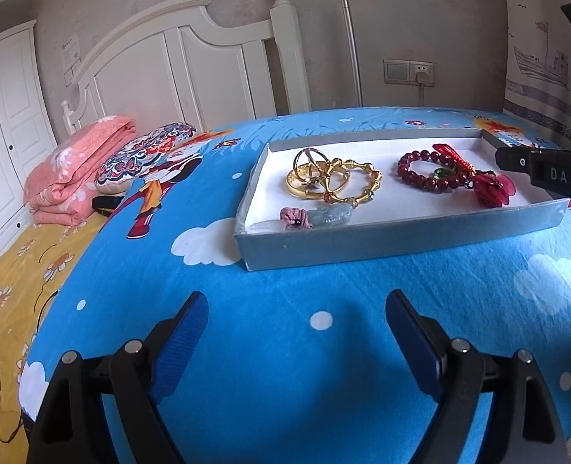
Camera distance of the spot at pixel column 334, row 218? Reply in plain English.
Maybe 18.3cm.

Is the spot at pixel column 283, row 418 further away from the camera than the spot at pixel column 262, row 17? Write 1 for yes and 0 for no.
0

Does the spot at pixel column 401, row 187 or the spot at pixel column 408, row 284 sit farther from the camera? Reply in plain English.
The more distant is the spot at pixel column 401, row 187.

Of the two, the spot at pixel column 453, row 230 and the spot at pixel column 213, row 84, which is closest to the camera? Reply in plain English.
The spot at pixel column 453, row 230.

Tell me how far it is between the spot at pixel column 262, row 17 and the spot at pixel column 453, row 230. Reply in plain English.
My estimate is 90.4cm.

